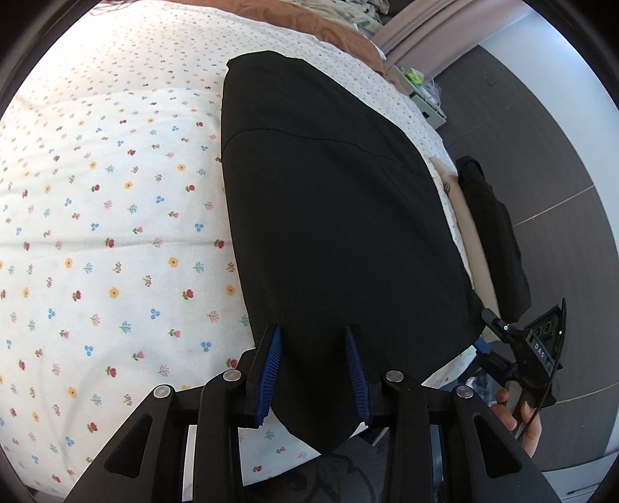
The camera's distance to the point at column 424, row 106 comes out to 1124 mm.
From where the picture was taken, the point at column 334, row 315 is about 140 mm away.
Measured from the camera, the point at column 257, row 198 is 145 mm away.
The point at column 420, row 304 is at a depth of 193 mm.
